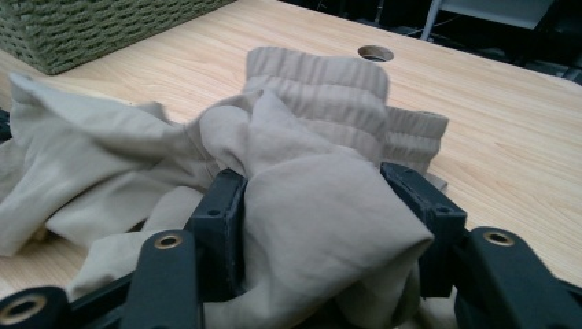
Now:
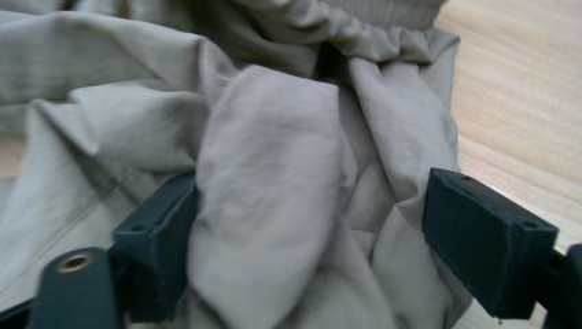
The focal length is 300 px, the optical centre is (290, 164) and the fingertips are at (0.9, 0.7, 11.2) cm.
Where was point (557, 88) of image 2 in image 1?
[505, 220]
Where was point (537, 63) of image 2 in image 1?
[489, 199]
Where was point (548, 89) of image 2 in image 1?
[498, 221]
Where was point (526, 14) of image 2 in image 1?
[478, 155]
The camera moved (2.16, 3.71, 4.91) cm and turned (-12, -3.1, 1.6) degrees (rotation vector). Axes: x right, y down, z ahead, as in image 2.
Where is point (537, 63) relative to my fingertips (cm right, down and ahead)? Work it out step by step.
In image 1: (489, 199)
Lens distortion: small
Without the rotation = (489, 199) rotated by (12, 3.1, -1.6) degrees = (513, 130)
Disparity in y = 130 − 63 = 67 px
Pixels from centre = 130 − 164 = -34 px
Depth = (focal length × move down − pixels from centre × move ahead) ÷ disparity = (300 × 3.71 − (-34) × 4.91) ÷ 67 = (1113 − (-166.94)) ÷ 67 = 1279.94 ÷ 67 = 19.1 cm
Right of the camera ≈ 15.9 cm
Down from the camera ≈ -6.5 cm
Offset = (right, down, depth) − fingertips = (15.9, -6.5, 19.1) − (0.9, 0.7, 11.2) = (15.0, -7.2, 7.9) cm
Would closing now pinch that exact spot? no
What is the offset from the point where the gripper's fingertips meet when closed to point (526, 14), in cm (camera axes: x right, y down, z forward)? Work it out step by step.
In image 1: (478, 155)
Lens distortion: small
Without the rotation = (478, 155) rotated by (12, 3.1, -1.6) degrees = (507, 83)
Disparity in y = 83 − 14 = 69 px
Pixels from centre = 83 − 164 = -81 px
Depth = (focal length × move down − pixels from centre × move ahead) ÷ disparity = (300 × 3.71 − (-81) × 4.91) ÷ 69 = (1113 − (-397.71)) ÷ 69 = 1510.71 ÷ 69 = 21.9 cm
Right of the camera ≈ 17.4 cm
Down from the camera ≈ -11.1 cm
Offset = (right, down, depth) − fingertips = (17.4, -11.1, 21.9) − (0.9, 0.7, 11.2) = (16.5, -11.8, 10.7) cm
Would closing now pinch that exact spot? no
